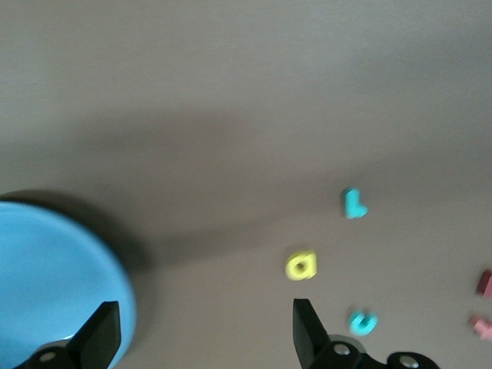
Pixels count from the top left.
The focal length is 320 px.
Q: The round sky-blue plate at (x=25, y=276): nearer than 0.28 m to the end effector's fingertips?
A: Yes.
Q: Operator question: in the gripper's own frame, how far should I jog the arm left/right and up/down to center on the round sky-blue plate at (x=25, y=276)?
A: Left by 0.174 m, down by 0.029 m.
